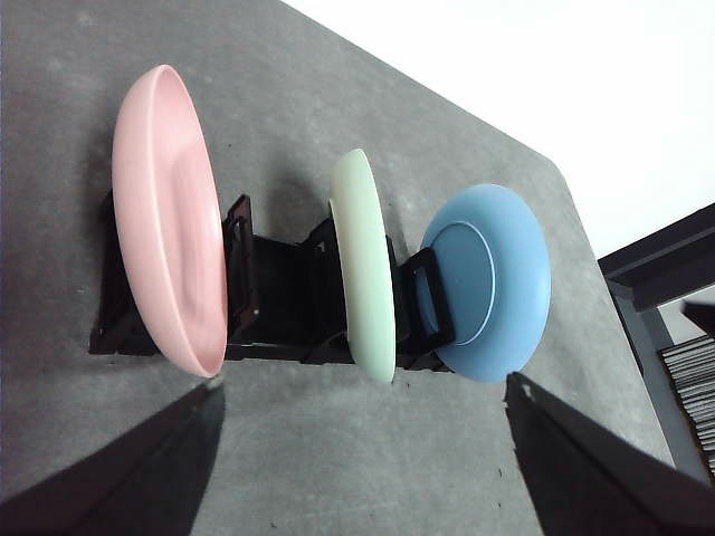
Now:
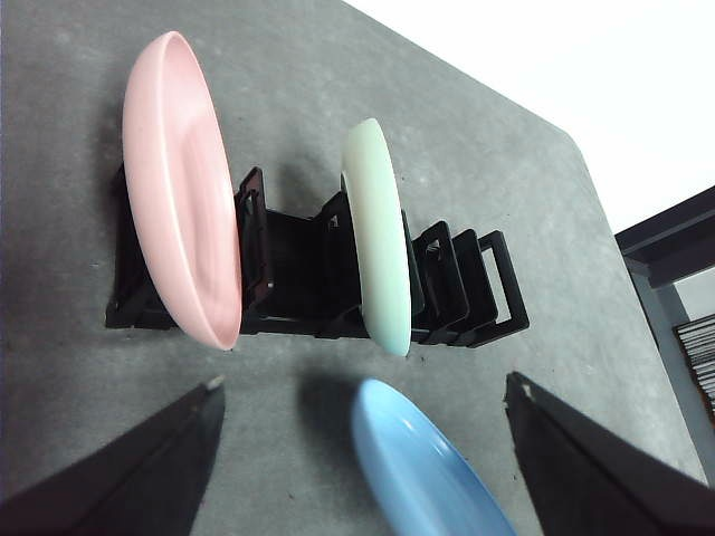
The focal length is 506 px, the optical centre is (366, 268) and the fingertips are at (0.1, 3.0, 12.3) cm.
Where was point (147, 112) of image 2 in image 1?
[137, 145]
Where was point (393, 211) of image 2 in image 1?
[379, 237]
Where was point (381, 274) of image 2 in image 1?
[366, 299]
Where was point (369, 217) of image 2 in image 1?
[355, 243]
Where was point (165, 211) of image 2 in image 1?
[152, 238]
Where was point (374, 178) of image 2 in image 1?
[360, 205]
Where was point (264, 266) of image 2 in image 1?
[250, 292]
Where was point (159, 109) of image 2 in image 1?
[149, 142]
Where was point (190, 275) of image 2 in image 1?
[174, 300]
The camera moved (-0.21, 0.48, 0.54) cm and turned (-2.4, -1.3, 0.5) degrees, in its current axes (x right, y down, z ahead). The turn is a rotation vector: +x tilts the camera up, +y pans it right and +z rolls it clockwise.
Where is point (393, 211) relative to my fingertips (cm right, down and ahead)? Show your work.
In image 1: (379, 237)
Lens distortion: small
Without the rotation = (379, 237) rotated by (2.4, 1.3, -0.5) degrees = (390, 215)
Parallax in y = 215 - 211 = 4 px, too small to triangulate
Depth ≈ 34.9 cm
Right of the camera = (x - centre x) * depth / focal length = (393 - 366) * 34.9 / 506 = 1.9 cm
Down from the camera = (y - centre y) * depth / focal length = (211 - 268) * 34.9 / 506 = -3.9 cm
From the fingertips = (right, down, depth) - fingertips = (1.9, -3.9, 34.9) - (0.1, 3.0, 12.3) = (1.8, -6.9, 22.6) cm
Would the fingertips close on that exact spot? no
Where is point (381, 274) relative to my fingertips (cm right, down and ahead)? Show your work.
In image 1: (366, 299)
Lens distortion: small
Without the rotation = (366, 299) rotated by (2.4, 1.3, -0.5) degrees = (378, 278)
Parallax in y = 278 - 274 = 4 px, too small to triangulate
Depth ≈ 35.6 cm
Right of the camera = (x - centre x) * depth / focal length = (381 - 366) * 35.6 / 506 = 1.1 cm
Down from the camera = (y - centre y) * depth / focal length = (274 - 268) * 35.6 / 506 = 0.4 cm
From the fingertips = (right, down, depth) - fingertips = (1.1, 0.4, 35.6) - (0.1, 3.0, 12.3) = (1.0, -2.6, 23.3) cm
Would the fingertips close on that exact spot? no
